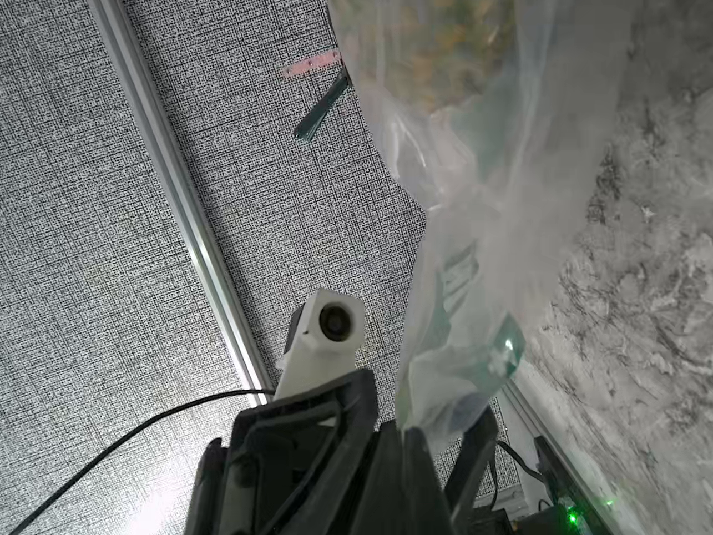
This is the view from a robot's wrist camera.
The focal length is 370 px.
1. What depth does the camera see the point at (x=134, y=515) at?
723mm.
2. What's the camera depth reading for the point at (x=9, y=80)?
572mm.
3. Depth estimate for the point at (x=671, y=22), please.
105mm.
